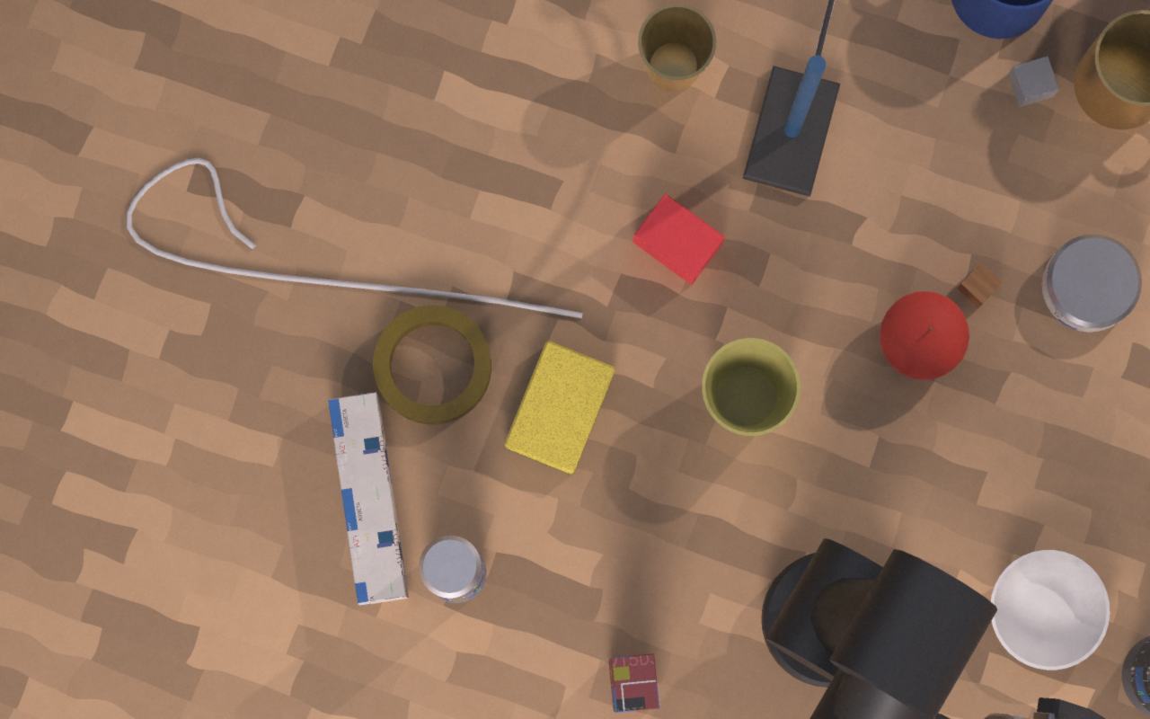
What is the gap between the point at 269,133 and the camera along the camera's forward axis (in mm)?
2421

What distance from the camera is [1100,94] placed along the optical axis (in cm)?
235.1

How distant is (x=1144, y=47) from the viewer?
242.6 centimetres

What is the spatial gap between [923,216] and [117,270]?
2.406ft

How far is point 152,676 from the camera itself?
2360mm

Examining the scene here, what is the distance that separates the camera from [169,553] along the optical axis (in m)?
2.374

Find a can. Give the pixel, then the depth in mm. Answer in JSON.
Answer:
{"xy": [452, 569], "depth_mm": 2238}

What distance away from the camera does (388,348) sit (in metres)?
2.372

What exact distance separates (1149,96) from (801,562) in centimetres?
53.6

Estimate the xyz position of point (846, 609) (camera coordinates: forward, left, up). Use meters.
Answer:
(2.104, -0.216, -0.199)

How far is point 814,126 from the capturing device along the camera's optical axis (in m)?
2.406

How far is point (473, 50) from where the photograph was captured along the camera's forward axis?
2430mm

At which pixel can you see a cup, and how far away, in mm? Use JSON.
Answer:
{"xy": [676, 46], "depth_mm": 2426}

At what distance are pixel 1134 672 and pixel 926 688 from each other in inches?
15.25

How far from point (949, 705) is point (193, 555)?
687 millimetres

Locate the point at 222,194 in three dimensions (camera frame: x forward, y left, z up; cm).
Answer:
(241.4, 32.1, 15.0)
